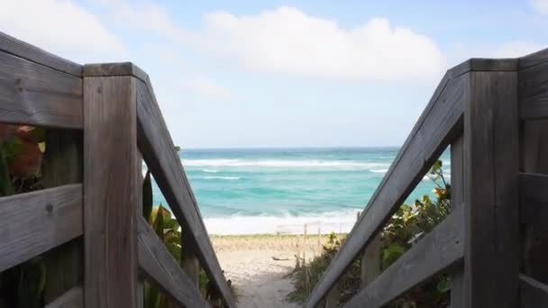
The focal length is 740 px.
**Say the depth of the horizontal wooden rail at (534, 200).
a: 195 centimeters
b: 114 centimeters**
a

